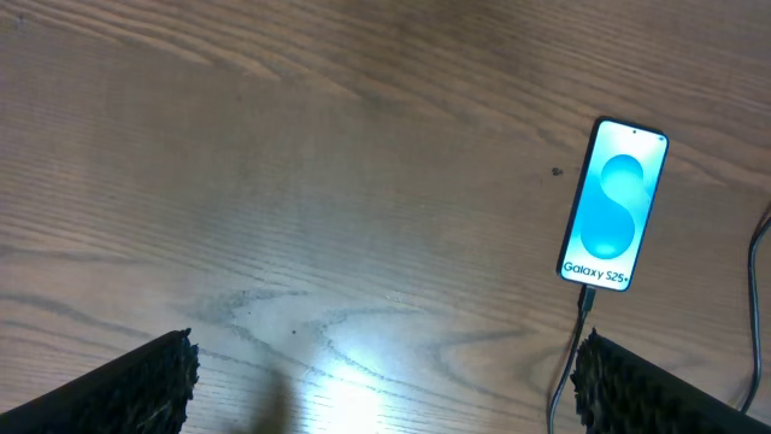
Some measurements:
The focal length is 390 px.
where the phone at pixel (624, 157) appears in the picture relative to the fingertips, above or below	above
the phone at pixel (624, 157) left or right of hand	right
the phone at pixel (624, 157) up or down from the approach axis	down
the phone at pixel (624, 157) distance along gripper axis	29 cm
